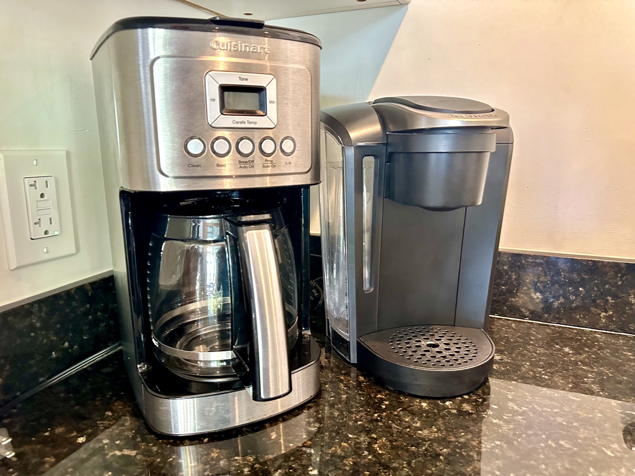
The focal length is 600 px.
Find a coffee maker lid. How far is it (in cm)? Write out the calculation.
Pixel: (208, 26)
Edges: (111, 26), (317, 37)
Size in the image = sqrt((317 - 111)^2 + (37 - 26)^2) = 206 px
Real size ≈ 16.7 cm
Depth = focal length * real size / size in the image = 600 * 16.7 / 206 = 48.6 cm
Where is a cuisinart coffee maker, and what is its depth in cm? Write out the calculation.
Pixel: (212, 214)
Edges: (199, 20), (222, 426)
Size in the image = sqrt((222 - 199)^2 + (426 - 20)^2) = 407 px
Real size ≈ 35.5 cm
Depth = focal length * real size / size in the image = 600 * 35.5 / 407 = 52.3 cm
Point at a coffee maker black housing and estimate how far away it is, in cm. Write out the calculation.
Pixel: (414, 238)
Edges: (414, 96), (414, 393)
Size in the image = 393 - 96 = 297 px
Real size ≈ 32.4 cm
Depth = focal length * real size / size in the image = 600 * 32.4 / 297 = 65.5 cm
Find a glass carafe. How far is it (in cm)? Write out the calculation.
Pixel: (211, 291)
Edges: (199, 203), (255, 398)
Size in the image = sqrt((255 - 199)^2 + (398 - 203)^2) = 203 px
Real size ≈ 19.3 cm
Depth = focal length * real size / size in the image = 600 * 19.3 / 203 = 57.0 cm
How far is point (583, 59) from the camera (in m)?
0.74
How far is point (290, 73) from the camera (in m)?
0.52
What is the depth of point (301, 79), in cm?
52.7
